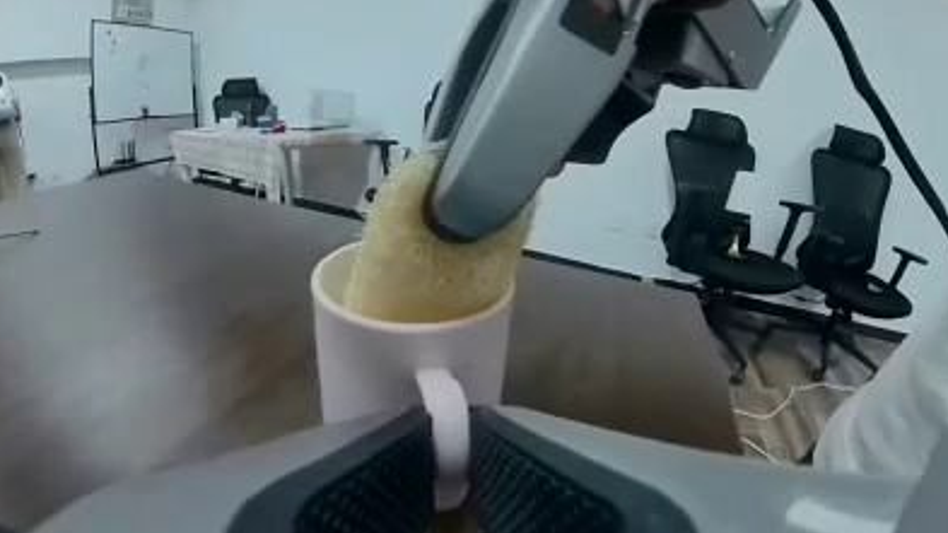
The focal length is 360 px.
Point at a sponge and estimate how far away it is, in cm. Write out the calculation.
Location: (408, 278)
Endpoints: (368, 224), (515, 270)
Size in pixels = √((515 − 368)² + (270 − 224)²) = 154 px
Physical size ≈ 5.2 cm
Depth = focal length × physical size / size in pixels = 360 × 5.2 / 154 = 12.2 cm
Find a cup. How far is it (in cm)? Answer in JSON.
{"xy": [372, 362], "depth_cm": 11.7}
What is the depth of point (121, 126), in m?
2.736
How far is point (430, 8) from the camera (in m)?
2.172
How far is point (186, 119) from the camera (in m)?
3.254
